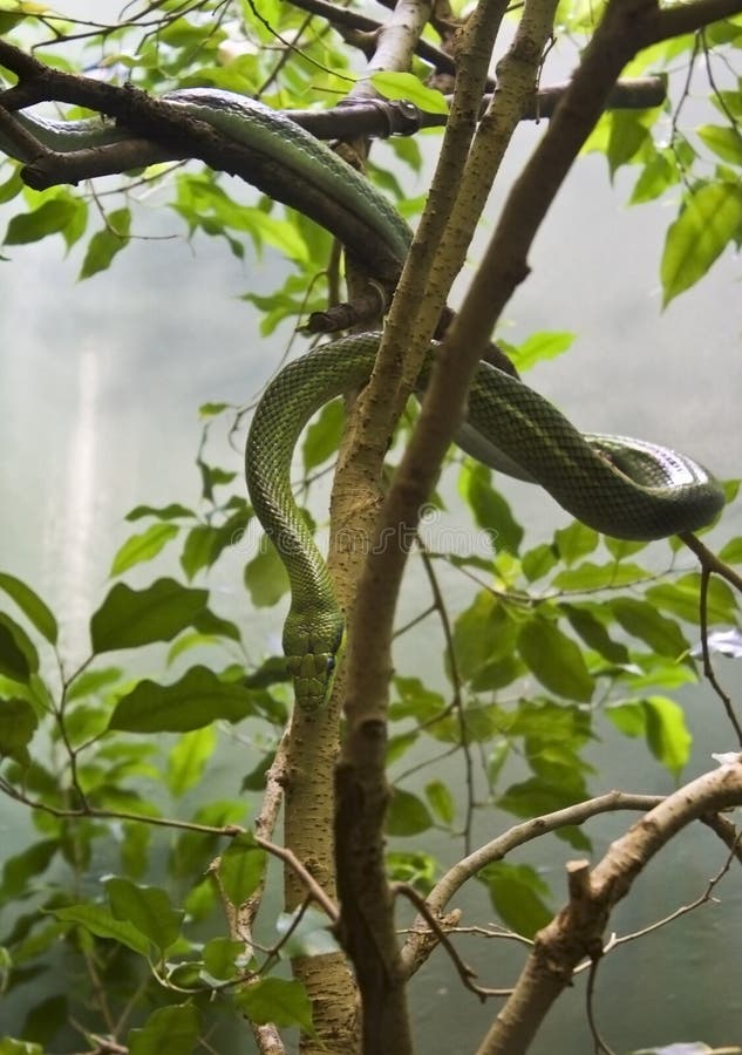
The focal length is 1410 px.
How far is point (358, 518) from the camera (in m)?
0.607
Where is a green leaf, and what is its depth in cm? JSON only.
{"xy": [182, 703], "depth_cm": 60.0}
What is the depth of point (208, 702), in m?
0.605
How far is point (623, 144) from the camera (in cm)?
79.1
